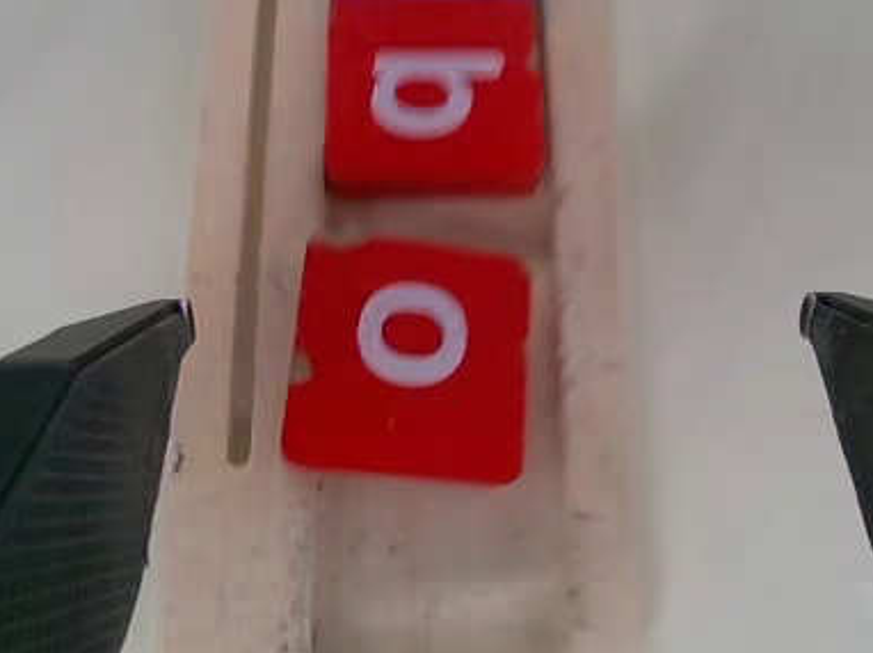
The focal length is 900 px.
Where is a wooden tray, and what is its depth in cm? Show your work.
Position in the image: (325, 597)
Edge pixels: (195, 215), (615, 215)
Size in pixels = 615 - 195 = 420 px
Physical size ~ 6.3 cm
Distance = focal length * physical size / size in pixels = 900 * 6.3 / 420 = 13.5 cm
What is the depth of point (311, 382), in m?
0.121
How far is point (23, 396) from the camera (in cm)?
6.9
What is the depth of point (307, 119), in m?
0.138
